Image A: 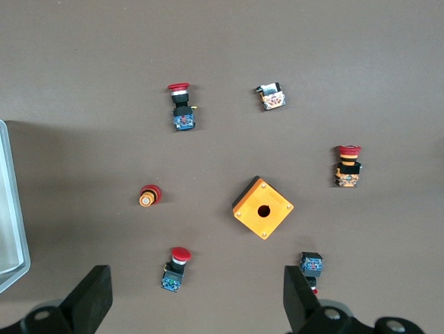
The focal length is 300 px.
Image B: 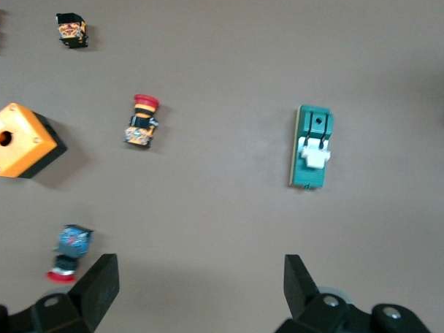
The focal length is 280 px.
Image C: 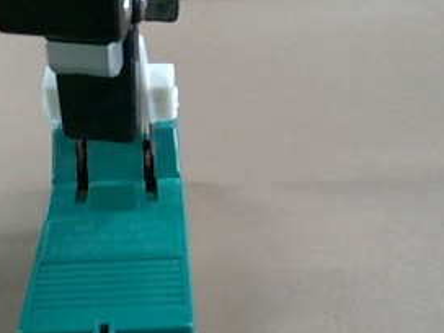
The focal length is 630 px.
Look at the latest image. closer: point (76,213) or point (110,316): point (110,316)
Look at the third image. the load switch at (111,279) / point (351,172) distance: 5.7 inches
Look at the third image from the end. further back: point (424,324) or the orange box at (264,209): point (424,324)
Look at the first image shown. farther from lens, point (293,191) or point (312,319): point (293,191)
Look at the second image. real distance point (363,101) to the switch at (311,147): 5.2 inches
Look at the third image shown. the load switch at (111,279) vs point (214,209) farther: point (214,209)
